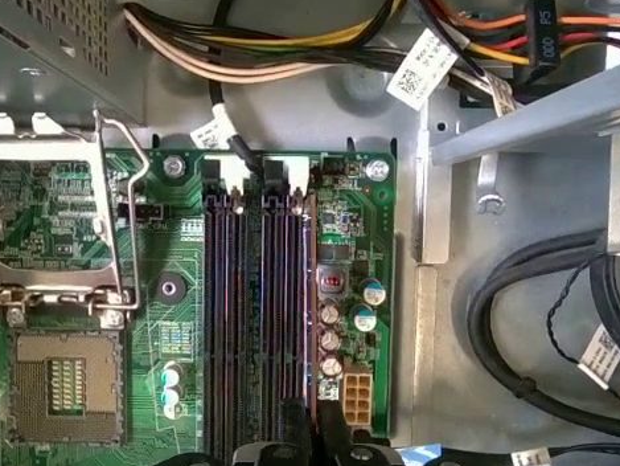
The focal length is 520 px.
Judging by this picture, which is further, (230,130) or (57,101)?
(230,130)

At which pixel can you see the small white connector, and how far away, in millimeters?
(354, 393), 181 millimeters

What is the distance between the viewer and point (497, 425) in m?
0.208

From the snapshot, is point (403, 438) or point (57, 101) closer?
point (57, 101)

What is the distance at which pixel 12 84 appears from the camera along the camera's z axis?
0.125 metres

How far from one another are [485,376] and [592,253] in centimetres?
6.1

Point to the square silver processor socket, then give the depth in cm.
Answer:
[70,387], 18.2 cm

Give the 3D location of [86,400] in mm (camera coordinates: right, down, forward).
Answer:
(-81, 61, 182)

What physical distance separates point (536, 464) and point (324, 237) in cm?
11.0

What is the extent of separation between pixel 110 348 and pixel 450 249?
0.132 meters

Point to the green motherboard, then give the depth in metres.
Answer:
[171, 328], 0.185 metres

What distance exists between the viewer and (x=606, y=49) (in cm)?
19.2

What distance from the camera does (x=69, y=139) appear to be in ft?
0.512

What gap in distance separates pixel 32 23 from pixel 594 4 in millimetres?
167

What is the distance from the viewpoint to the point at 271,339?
0.595 feet

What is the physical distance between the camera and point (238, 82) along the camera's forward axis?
0.192 m

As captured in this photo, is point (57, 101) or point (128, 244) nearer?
point (57, 101)

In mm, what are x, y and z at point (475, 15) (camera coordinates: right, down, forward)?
(55, -73, 181)

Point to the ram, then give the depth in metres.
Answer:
[311,328], 0.180 metres

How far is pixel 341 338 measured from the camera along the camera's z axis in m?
0.183

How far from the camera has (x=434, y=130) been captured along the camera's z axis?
19.3cm
